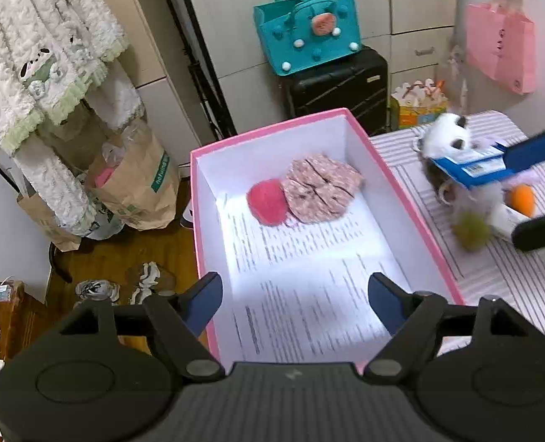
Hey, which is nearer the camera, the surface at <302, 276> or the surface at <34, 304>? the surface at <302, 276>
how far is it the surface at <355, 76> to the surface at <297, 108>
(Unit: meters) 0.209 m
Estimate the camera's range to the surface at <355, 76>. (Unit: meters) 0.864 m
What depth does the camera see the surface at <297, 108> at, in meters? 0.916 m
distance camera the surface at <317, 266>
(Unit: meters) 0.366 m
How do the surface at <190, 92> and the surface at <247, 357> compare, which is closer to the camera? the surface at <247, 357>
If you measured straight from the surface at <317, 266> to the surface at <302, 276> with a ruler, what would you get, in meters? 0.021 m
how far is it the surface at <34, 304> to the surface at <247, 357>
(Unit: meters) 0.786 m
